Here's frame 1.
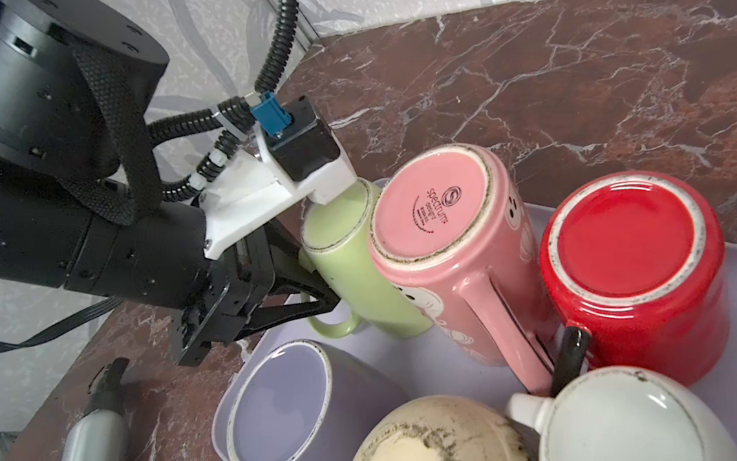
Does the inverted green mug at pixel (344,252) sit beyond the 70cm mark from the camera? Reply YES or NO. NO
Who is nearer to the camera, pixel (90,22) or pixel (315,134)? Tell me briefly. Looks like pixel (90,22).
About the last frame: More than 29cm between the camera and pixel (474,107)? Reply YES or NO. YES
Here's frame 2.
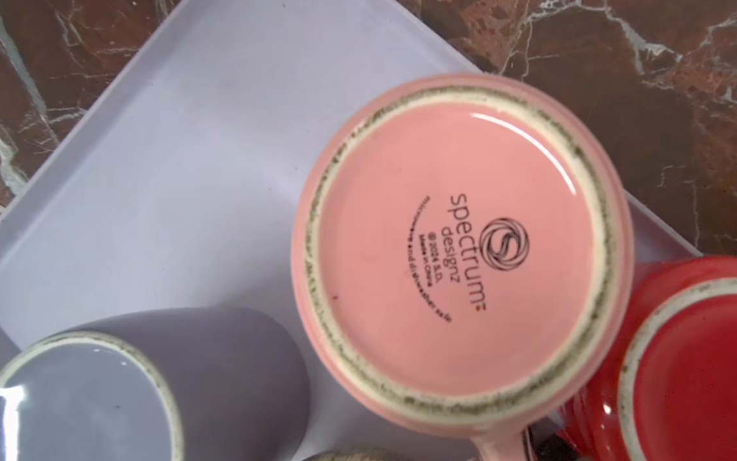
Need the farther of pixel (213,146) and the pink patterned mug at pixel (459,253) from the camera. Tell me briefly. Pixel (213,146) is the more distant one.
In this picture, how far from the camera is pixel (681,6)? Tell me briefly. Close to 20.4cm.
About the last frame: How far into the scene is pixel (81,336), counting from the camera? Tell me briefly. It's about 16.1cm away.
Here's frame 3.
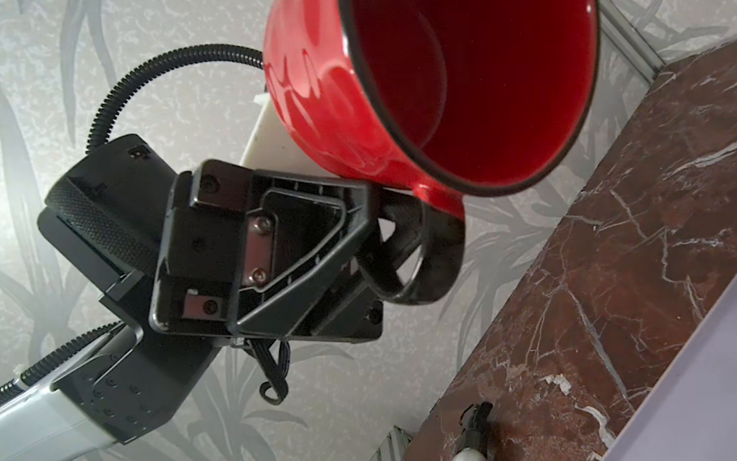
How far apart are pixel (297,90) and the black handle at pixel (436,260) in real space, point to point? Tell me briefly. approx 6.3cm
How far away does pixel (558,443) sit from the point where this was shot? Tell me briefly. That's 38.2cm.
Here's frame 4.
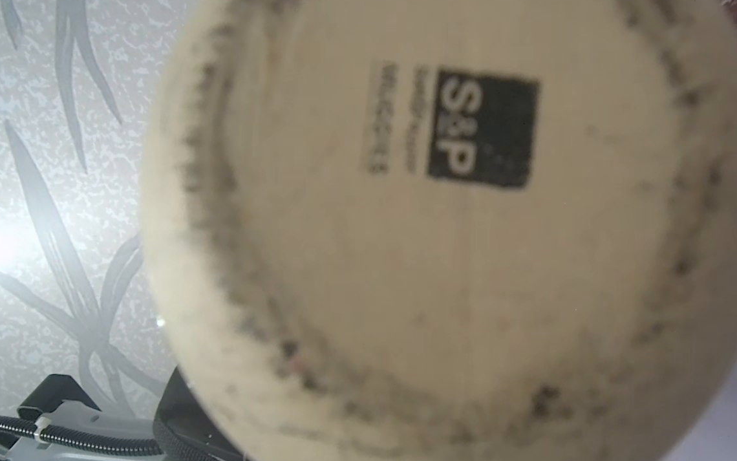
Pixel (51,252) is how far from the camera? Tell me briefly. Roughly 71.2cm from the viewpoint.
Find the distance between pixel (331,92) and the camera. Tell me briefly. Maybe 5.0cm.
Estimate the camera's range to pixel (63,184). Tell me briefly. 69.8cm, roughly.
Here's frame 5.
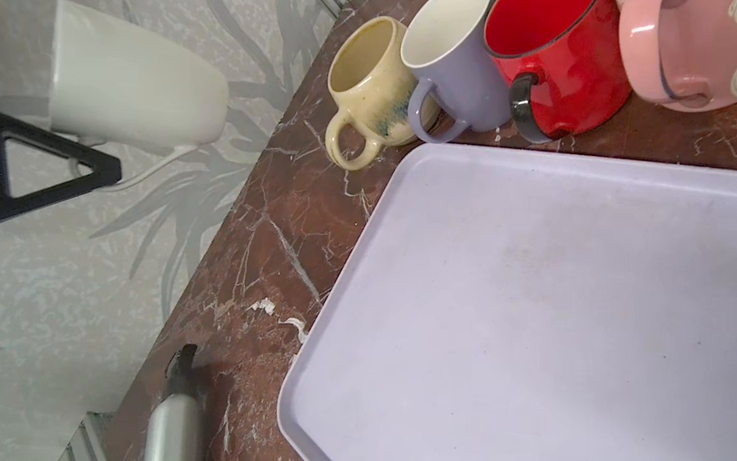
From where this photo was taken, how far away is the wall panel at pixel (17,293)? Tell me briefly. Close to 65.5cm.
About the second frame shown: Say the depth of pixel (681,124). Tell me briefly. It's roughly 19.7cm from the lens.
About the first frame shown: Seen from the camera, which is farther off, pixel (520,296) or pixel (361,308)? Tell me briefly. Pixel (361,308) is further away.
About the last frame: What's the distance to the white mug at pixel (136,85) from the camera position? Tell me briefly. 33.1cm or so.
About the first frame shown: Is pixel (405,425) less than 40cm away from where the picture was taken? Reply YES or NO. YES
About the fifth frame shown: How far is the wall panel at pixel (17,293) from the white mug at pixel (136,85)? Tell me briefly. It's about 46.6cm.
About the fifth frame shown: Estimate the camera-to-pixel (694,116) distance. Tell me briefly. Its depth is about 25.1cm.
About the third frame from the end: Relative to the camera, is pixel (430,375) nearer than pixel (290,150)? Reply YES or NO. NO
